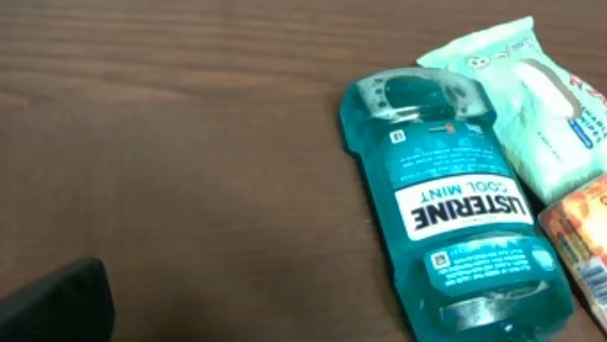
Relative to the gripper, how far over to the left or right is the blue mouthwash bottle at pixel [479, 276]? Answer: 1.4 inches right.
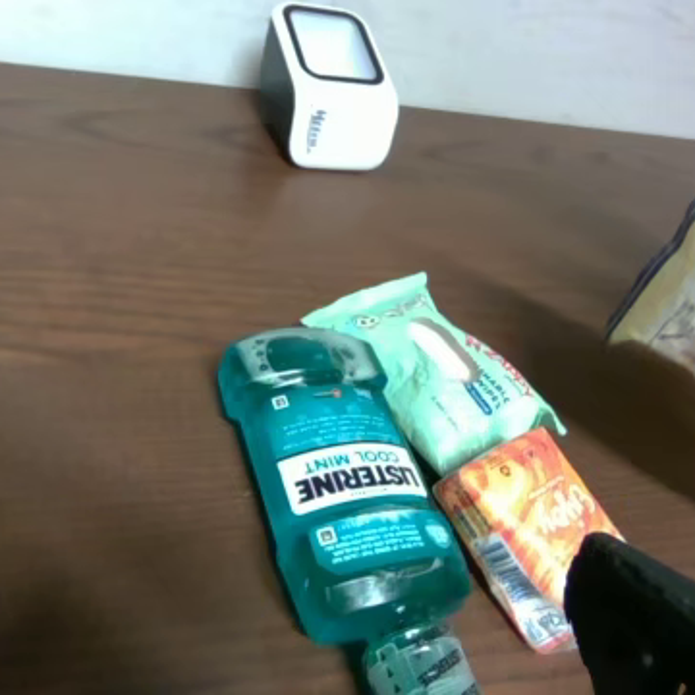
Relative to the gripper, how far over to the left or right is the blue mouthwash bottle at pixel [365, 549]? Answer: 1.4 inches right.
